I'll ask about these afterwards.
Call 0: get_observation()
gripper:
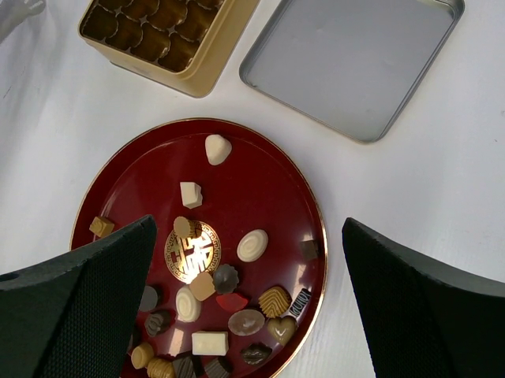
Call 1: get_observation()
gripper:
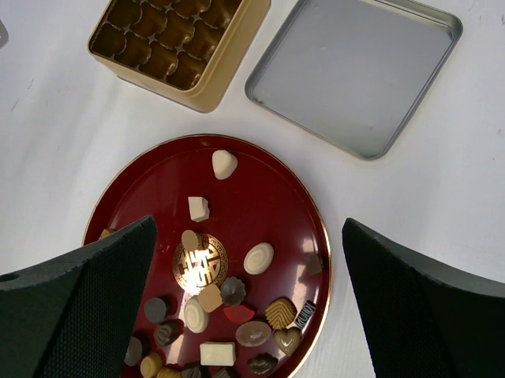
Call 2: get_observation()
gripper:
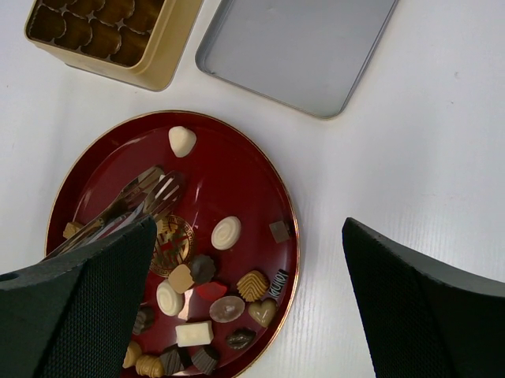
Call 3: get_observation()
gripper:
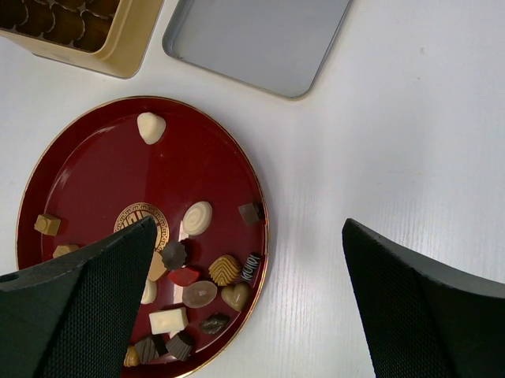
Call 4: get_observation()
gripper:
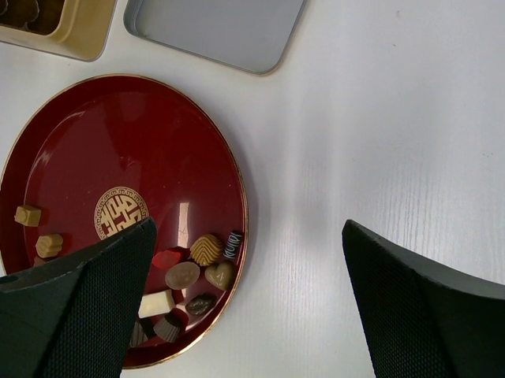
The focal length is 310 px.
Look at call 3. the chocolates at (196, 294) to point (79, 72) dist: 31.5 centimeters
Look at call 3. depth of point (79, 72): 39.1 centimeters
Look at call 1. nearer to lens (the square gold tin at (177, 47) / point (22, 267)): The square gold tin at (177, 47)
